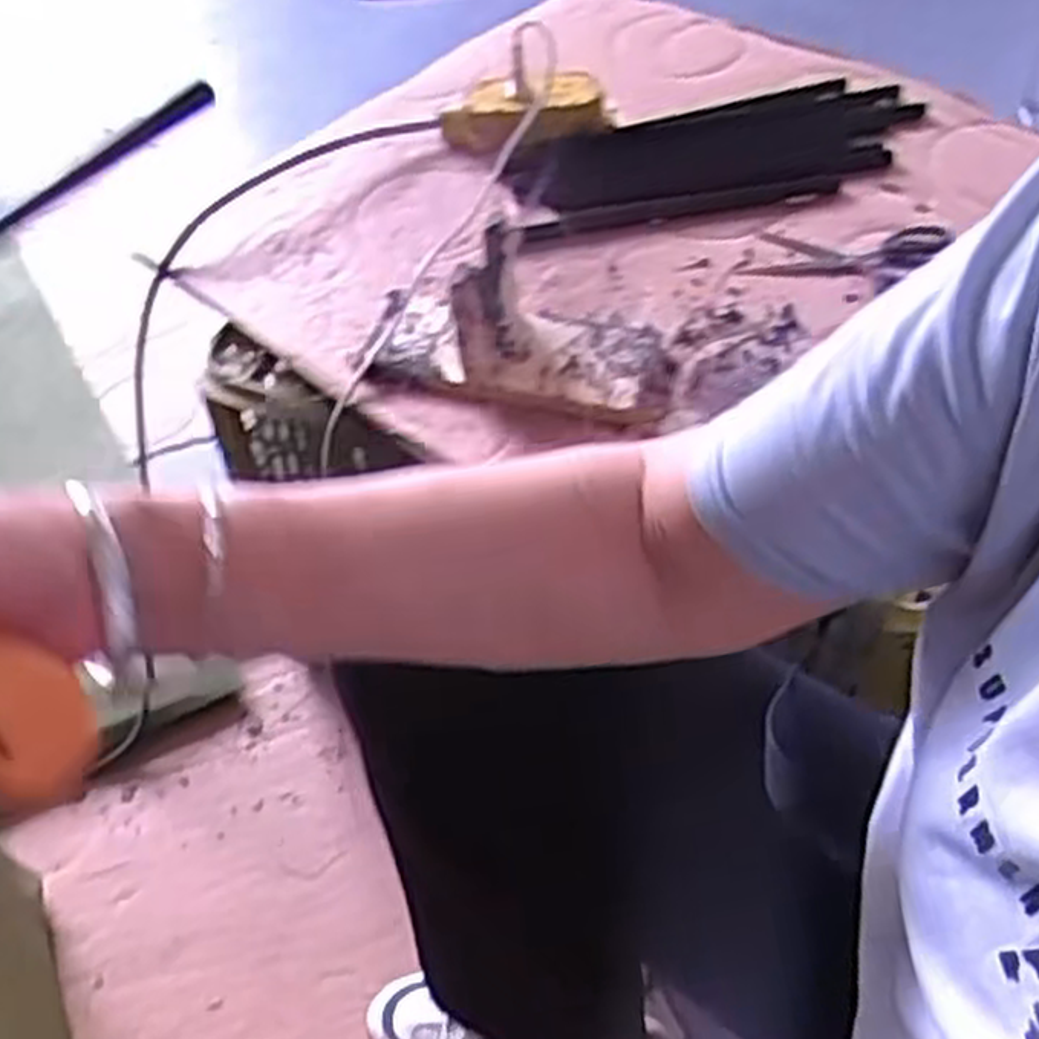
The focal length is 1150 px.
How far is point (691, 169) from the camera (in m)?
0.900
